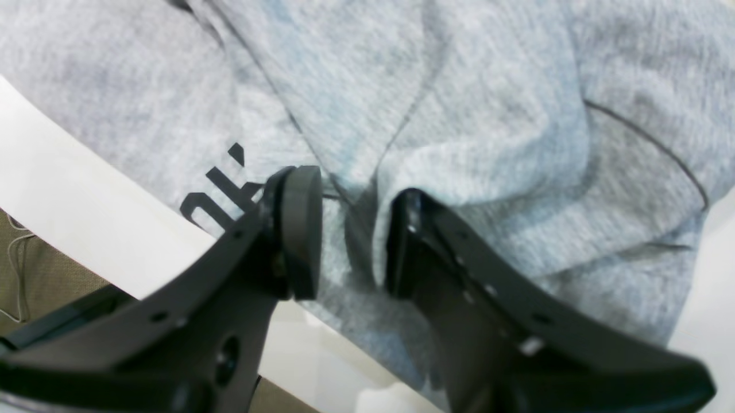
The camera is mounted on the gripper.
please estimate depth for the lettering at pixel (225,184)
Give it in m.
Roughly 0.123 m.

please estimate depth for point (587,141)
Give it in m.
Approximately 0.105 m.

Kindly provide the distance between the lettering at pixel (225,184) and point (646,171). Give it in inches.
They're about 5.9 in apart.

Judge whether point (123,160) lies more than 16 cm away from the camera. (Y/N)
N

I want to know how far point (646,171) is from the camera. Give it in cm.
The depth is 10.2 cm.

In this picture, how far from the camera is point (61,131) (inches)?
I'd say 5.2 in.

